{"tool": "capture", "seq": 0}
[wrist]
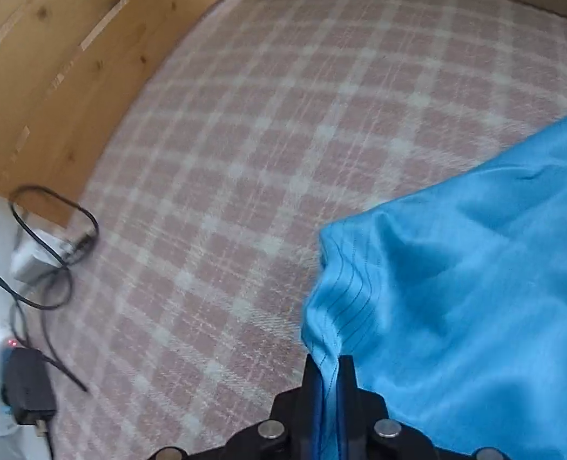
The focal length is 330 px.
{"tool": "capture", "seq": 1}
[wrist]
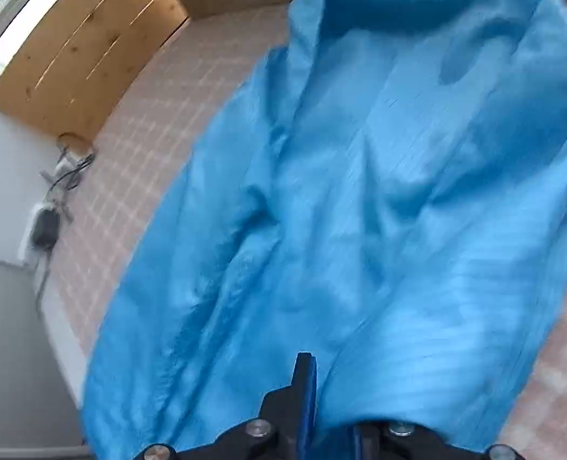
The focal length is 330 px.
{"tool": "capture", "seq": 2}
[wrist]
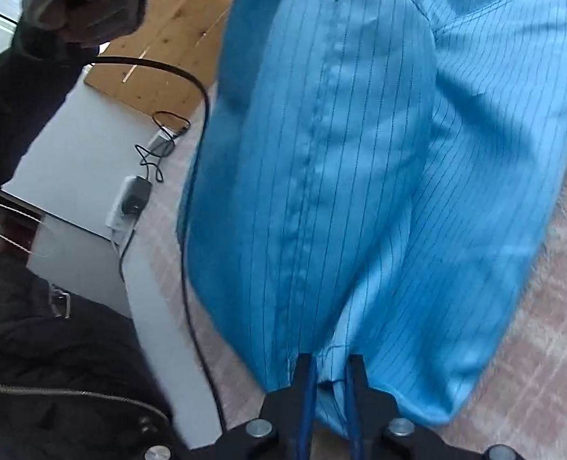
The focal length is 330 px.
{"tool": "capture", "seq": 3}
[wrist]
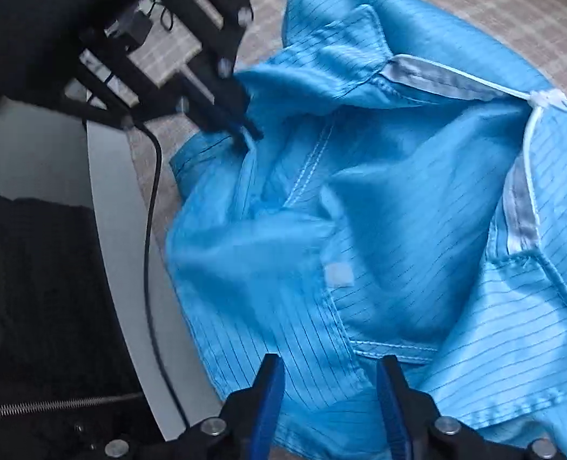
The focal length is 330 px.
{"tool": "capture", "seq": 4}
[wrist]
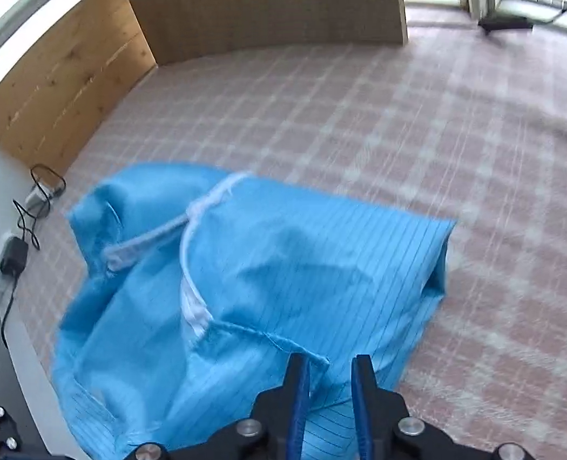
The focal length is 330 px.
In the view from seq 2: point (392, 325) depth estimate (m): 0.129
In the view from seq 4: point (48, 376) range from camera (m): 0.327
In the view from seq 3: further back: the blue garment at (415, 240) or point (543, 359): blue garment at (415, 240)
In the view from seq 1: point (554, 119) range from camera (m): 0.153
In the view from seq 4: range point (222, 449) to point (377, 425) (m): 0.039
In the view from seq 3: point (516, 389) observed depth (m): 0.096
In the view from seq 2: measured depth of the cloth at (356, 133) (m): 0.117
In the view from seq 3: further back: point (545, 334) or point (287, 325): point (287, 325)
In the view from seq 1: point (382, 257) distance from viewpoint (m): 0.191
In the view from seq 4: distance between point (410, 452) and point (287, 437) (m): 0.030
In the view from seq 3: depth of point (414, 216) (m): 0.142
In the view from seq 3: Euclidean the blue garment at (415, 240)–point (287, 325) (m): 0.071
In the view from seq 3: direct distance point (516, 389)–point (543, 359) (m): 0.018
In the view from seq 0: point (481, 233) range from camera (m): 0.155
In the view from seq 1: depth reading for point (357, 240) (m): 0.203
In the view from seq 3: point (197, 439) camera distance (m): 0.066
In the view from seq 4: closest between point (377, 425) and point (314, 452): point (377, 425)
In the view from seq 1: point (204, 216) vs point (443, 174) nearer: point (443, 174)
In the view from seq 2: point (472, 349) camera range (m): 0.104
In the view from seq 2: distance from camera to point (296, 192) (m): 0.119
